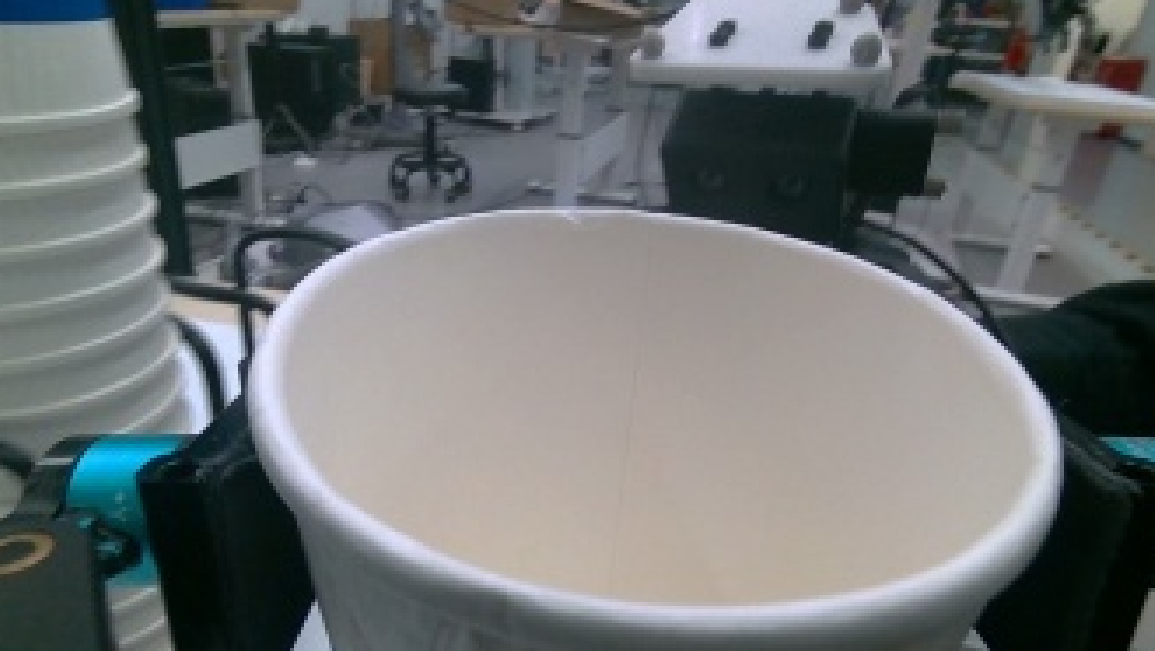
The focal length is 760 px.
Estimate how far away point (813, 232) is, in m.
0.168
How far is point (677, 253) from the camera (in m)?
0.098
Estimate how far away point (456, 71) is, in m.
3.931
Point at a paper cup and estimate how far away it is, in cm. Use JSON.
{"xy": [705, 428], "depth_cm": 9.9}
